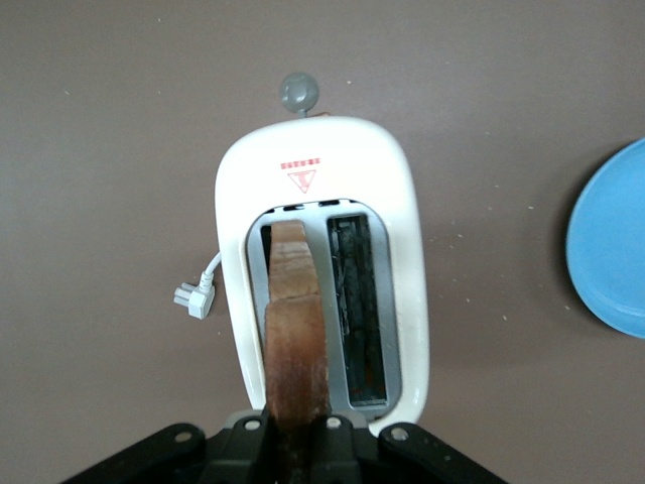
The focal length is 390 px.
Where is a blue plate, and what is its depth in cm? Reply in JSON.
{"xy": [606, 237], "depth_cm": 37.2}
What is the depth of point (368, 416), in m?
0.263
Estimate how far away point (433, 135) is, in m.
0.377
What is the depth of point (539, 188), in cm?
37.7
